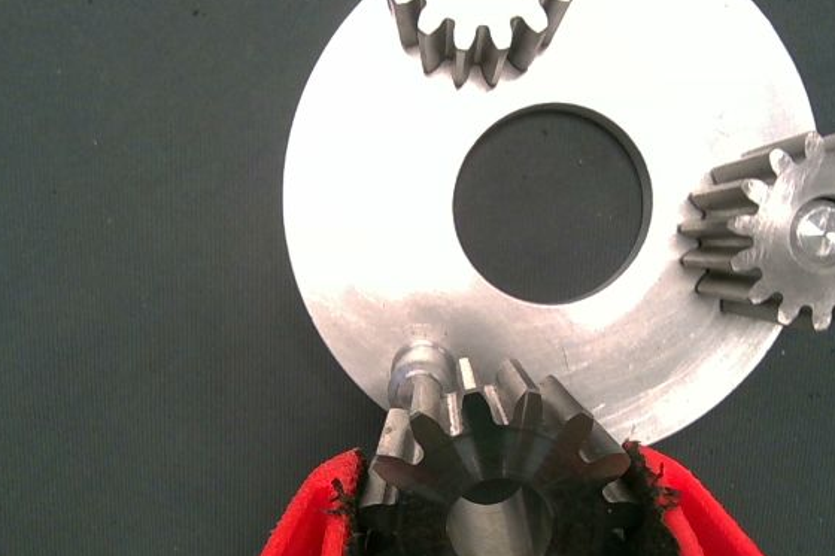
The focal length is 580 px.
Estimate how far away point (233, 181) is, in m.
0.153
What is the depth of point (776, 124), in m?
0.145
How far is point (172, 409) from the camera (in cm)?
16.0
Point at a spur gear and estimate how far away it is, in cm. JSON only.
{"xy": [801, 230], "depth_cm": 12.0}
